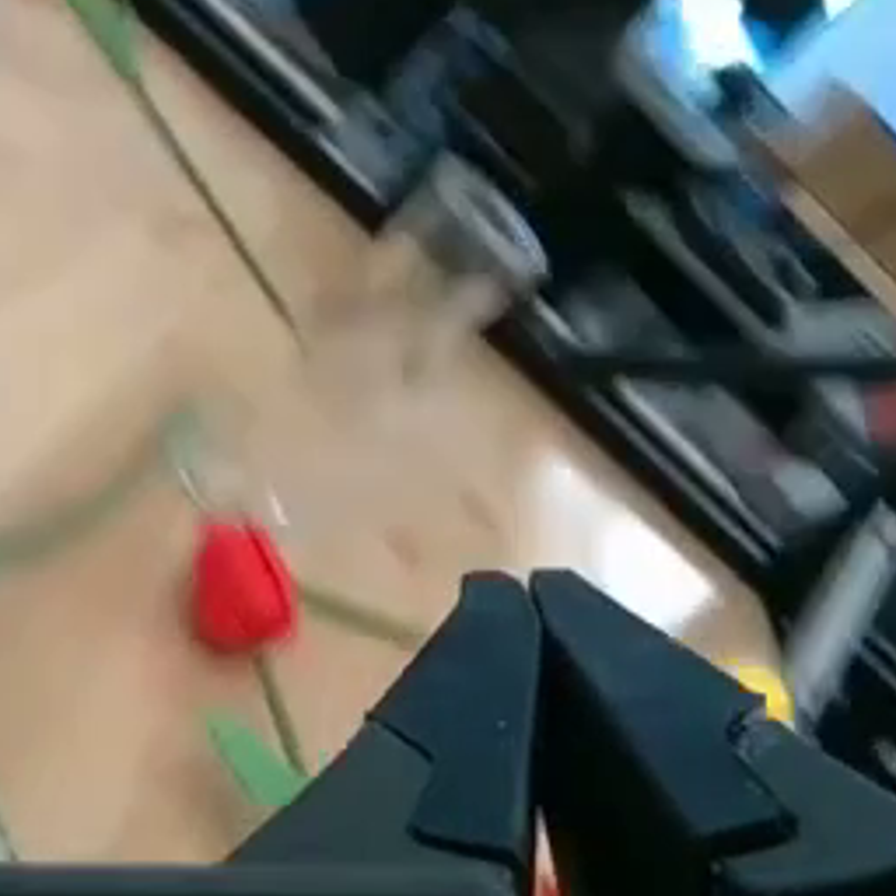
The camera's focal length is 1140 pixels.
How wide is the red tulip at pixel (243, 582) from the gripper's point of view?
Somewhere near 3.1 centimetres.
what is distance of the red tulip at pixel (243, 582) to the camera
Somewhere near 35.0 centimetres.
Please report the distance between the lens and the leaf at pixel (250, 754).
I'd estimate 33.9 centimetres.
